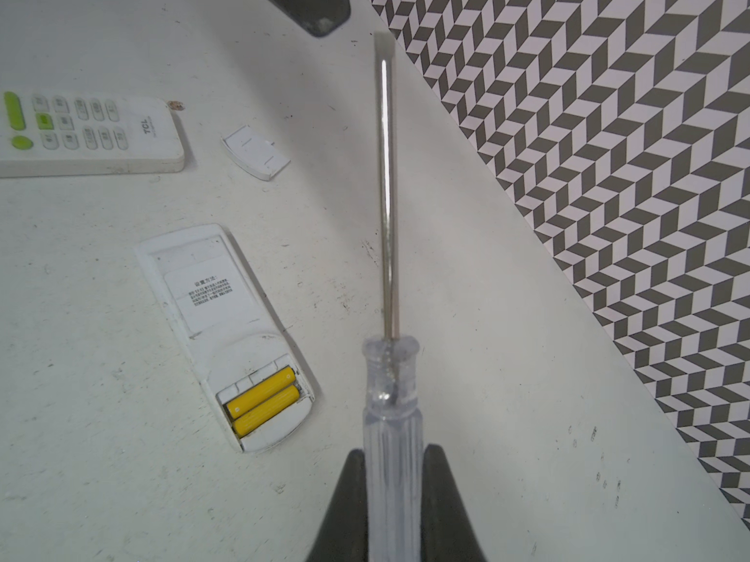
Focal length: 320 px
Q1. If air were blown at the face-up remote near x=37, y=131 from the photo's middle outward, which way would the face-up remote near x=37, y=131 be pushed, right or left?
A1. Left.

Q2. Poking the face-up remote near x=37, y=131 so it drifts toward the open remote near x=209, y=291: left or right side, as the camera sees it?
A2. Left.

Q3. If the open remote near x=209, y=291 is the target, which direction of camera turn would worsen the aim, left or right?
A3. Right.

